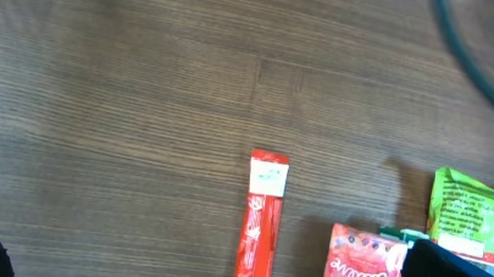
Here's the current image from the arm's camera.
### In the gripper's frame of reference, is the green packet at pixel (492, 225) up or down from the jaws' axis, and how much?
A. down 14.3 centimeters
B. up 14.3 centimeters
A

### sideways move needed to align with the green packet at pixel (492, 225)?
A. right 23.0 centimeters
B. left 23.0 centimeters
A

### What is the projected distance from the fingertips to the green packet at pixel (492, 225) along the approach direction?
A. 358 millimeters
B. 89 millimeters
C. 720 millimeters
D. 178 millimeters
D

